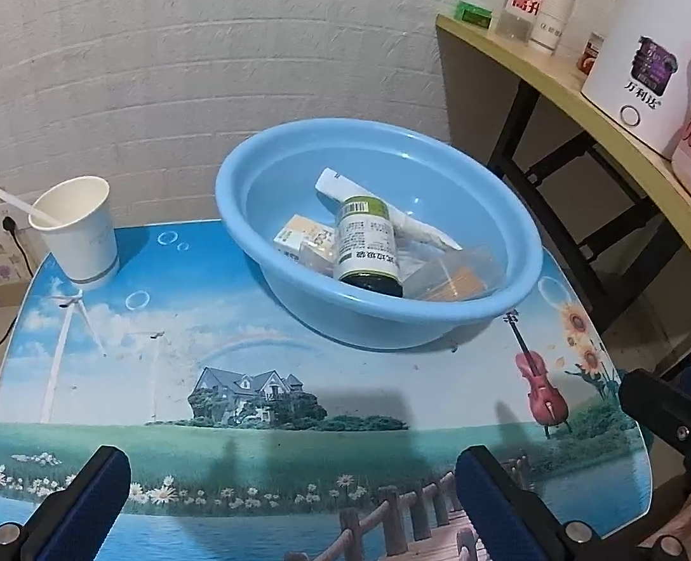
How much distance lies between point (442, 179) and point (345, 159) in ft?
0.321

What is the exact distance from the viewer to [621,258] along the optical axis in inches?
19.64

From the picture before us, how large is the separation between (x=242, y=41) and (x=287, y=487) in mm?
659

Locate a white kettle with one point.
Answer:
(654, 53)

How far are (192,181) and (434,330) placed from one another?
65.9cm

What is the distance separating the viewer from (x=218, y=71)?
1.950 ft

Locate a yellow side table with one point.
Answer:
(611, 136)

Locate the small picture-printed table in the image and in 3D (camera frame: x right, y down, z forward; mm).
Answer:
(228, 541), at (-65, 153, 185)

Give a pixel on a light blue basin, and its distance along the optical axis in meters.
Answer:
(268, 172), 0.331 meters

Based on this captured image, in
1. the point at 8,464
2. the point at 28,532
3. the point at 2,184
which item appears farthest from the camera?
the point at 2,184

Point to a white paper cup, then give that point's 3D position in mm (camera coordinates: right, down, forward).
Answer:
(80, 231), at (-198, -45, 246)

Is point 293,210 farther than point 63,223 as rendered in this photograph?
Yes

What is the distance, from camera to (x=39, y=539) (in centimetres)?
4.6

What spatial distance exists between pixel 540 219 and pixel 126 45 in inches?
29.90

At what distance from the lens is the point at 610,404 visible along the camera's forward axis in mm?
310

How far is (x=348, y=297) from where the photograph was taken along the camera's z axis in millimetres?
205

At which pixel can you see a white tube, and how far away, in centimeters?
(394, 211), 33.2 centimeters

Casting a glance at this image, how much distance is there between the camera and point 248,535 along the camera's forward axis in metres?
0.190

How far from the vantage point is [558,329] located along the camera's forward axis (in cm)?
36.4

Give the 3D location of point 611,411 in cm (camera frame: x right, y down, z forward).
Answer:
(26.9, 11.4, 30.5)

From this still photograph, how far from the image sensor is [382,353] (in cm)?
30.0

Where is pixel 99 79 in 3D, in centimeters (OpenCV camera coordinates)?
(-41.4, -38.0, 52.9)

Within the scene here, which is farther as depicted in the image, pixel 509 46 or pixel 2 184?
pixel 2 184
